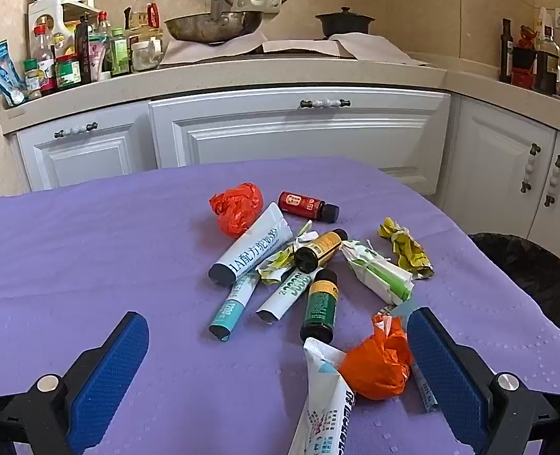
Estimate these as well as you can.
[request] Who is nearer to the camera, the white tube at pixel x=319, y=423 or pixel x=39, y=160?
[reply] The white tube at pixel x=319, y=423.
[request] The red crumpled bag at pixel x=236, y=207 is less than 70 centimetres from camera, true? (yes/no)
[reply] Yes.
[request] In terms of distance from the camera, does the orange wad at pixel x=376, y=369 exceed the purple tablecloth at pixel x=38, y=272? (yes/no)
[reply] No.
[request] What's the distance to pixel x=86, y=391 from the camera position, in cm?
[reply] 6.4 centimetres.
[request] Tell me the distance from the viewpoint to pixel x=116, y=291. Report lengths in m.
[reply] 0.266 metres.
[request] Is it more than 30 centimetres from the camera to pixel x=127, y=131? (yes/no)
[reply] Yes.
